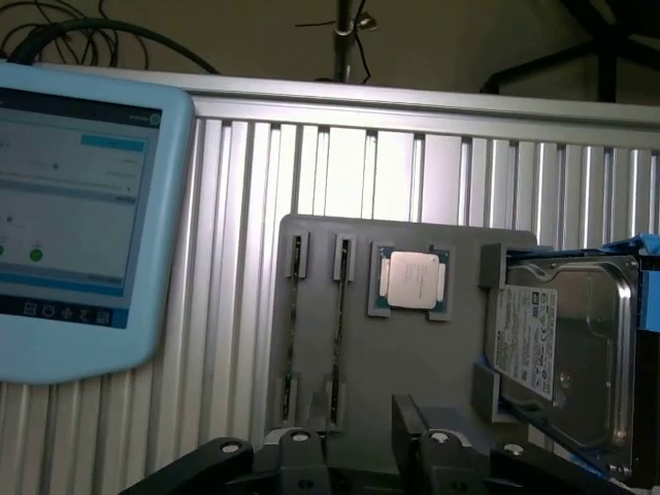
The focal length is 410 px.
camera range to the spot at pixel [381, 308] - 31 centimeters
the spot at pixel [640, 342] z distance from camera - 17 centimeters
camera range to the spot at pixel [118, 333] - 29 centimeters
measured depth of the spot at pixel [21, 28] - 117 centimeters
